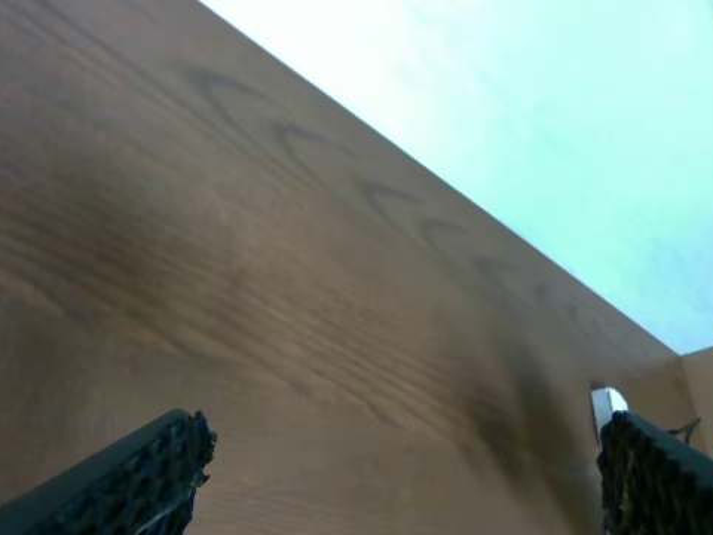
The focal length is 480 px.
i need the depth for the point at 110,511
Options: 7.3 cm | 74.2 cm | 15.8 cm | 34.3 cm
7.3 cm
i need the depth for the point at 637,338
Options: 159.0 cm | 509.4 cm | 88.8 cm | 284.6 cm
88.8 cm
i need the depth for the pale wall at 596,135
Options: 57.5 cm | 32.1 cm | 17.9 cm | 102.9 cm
57.5 cm
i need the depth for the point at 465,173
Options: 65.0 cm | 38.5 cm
65.0 cm
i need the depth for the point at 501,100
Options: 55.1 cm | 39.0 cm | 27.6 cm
55.1 cm
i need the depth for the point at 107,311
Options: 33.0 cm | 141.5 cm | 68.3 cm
33.0 cm
